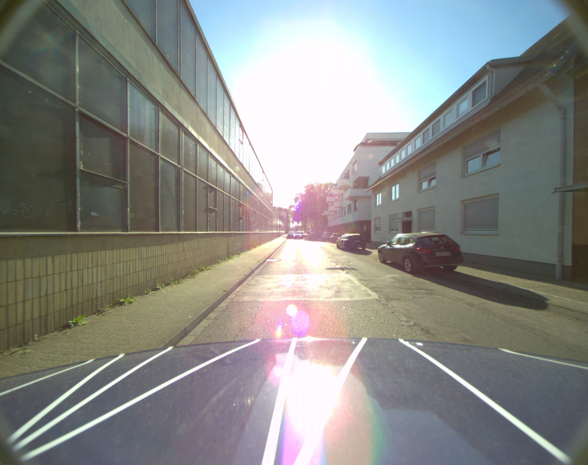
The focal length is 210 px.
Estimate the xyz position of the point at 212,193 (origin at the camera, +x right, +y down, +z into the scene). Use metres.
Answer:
(-3.51, -1.75, 8.74)

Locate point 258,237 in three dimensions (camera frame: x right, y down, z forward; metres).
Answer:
(-3.49, 0.27, 19.51)

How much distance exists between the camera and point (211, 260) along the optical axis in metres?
8.33

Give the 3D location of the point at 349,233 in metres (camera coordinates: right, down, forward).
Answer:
(10.78, -0.27, 40.89)

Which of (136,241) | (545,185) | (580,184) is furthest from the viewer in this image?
(545,185)

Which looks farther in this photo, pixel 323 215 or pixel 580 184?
pixel 323 215

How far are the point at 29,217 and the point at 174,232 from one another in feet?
11.0

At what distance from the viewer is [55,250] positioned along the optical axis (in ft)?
9.32

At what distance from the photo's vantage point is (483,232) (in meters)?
8.91

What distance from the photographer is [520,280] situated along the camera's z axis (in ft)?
23.9

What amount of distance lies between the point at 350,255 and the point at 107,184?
55.0 ft

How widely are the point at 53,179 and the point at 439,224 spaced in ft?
47.5

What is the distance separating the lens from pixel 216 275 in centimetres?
747

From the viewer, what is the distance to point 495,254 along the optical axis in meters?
8.20

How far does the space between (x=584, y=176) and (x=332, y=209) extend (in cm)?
4047

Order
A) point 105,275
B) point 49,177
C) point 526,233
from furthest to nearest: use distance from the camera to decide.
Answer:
point 526,233 → point 105,275 → point 49,177

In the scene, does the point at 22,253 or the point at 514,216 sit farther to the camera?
the point at 514,216

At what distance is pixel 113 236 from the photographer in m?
3.94

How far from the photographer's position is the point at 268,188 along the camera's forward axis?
2801 centimetres

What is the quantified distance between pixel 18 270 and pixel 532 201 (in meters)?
12.2

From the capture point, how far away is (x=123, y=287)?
3980mm

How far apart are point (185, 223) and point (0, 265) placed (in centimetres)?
434

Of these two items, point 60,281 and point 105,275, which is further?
point 105,275
